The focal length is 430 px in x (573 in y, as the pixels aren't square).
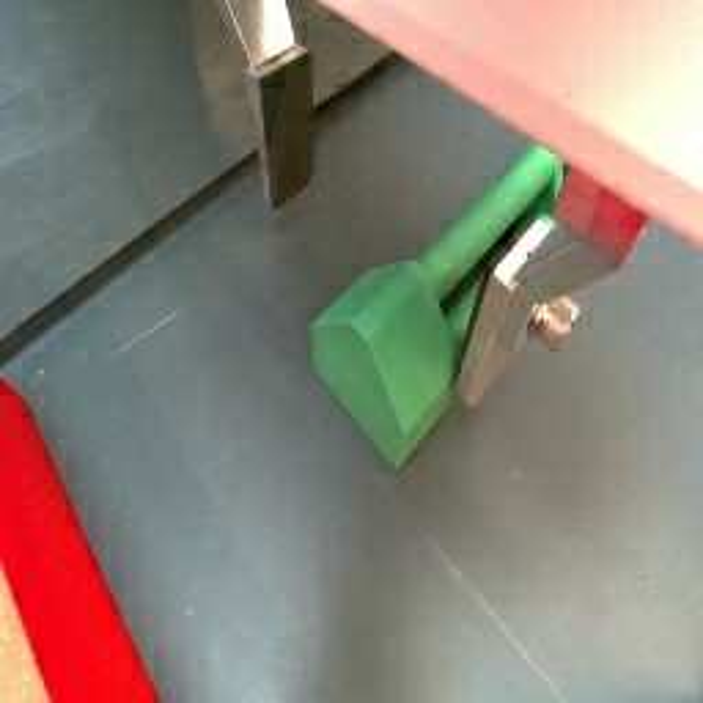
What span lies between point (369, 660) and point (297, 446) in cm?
5.2

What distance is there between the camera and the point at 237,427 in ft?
0.469

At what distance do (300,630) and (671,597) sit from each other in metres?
0.104

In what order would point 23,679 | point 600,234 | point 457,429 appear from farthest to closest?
1. point 457,429
2. point 600,234
3. point 23,679

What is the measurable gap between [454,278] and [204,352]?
0.297 feet

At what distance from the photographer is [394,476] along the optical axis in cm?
13.6

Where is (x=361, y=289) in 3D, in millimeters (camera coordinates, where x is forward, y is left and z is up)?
(137, -6, 15)

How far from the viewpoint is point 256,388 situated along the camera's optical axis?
149mm

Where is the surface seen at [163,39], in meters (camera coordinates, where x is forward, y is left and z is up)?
(0.166, 0.070, 0.092)

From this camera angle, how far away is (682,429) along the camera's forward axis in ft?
0.463

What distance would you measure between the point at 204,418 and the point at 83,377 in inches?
1.85

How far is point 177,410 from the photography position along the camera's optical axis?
146 mm

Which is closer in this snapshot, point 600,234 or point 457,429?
point 600,234

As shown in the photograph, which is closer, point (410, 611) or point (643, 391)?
point (410, 611)

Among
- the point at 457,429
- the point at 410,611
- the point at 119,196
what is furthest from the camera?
the point at 119,196

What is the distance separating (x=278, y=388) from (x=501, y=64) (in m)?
0.105

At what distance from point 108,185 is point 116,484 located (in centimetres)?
8.4

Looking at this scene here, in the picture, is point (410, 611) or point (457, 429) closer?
point (410, 611)

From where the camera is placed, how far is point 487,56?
6.5 cm

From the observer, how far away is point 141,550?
0.127 metres

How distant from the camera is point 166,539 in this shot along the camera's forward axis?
0.128m

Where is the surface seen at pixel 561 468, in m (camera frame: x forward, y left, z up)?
(0.136, -0.070, -0.027)

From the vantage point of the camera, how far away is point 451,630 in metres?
0.117
